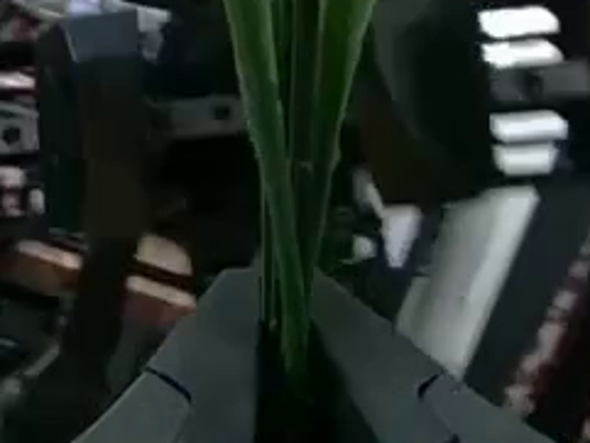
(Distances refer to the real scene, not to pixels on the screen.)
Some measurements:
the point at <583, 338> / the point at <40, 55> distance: 527 millimetres
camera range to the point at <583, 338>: 633 millimetres
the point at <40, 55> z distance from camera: 209 millimetres
